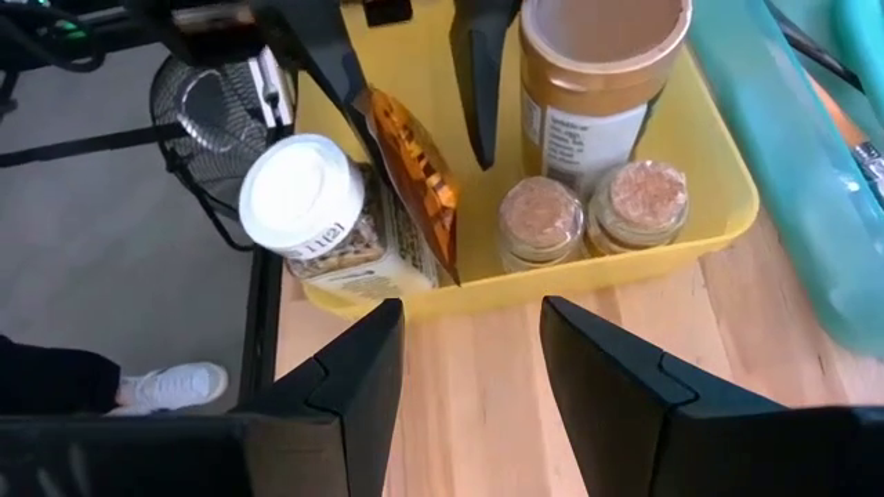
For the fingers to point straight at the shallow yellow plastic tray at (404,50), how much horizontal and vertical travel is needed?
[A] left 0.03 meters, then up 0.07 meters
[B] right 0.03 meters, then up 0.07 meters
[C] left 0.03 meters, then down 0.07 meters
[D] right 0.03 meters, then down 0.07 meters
[A]
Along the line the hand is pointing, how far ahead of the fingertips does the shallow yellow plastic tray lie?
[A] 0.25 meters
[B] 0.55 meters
[A]
